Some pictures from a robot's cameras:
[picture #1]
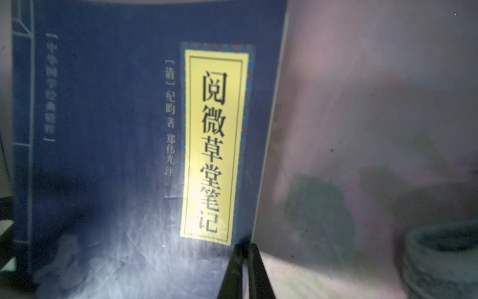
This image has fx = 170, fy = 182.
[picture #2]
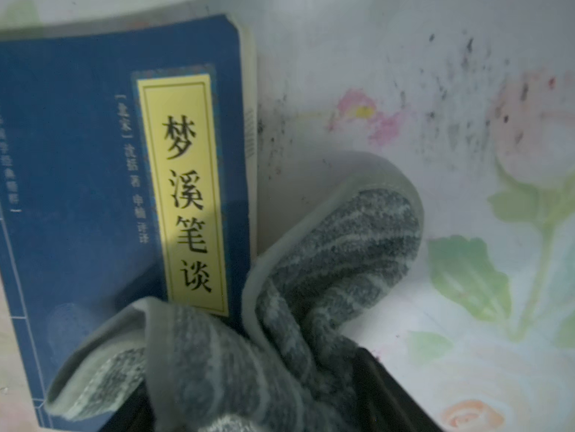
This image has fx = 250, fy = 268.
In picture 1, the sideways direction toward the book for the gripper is left.
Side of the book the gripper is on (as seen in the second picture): right
